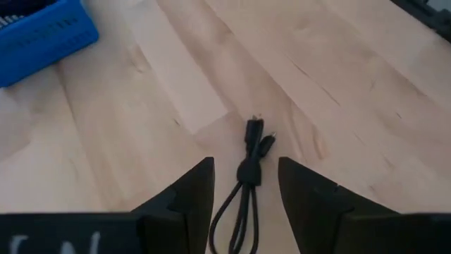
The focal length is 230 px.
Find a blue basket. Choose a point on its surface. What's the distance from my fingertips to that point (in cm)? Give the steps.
Where the fingertips would meet: pixel (248, 169), depth: about 11.0 cm
Blue basket: pixel (43, 37), depth: about 22.4 cm
Ahead = object depth - fingertip depth = 22.4 - 11.0 = 11.4 cm
Right of the fingertips: about -19.3 cm
Down from the fingertips: about -11.0 cm
Distance = sqrt(ahead^2 + right^2 + down^2) = sqrt(11.4^2 + (-19.3)^2 + (-11.0)^2) = 25.0 cm
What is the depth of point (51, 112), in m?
0.23
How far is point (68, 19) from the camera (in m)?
0.22
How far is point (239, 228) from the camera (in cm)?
17.0
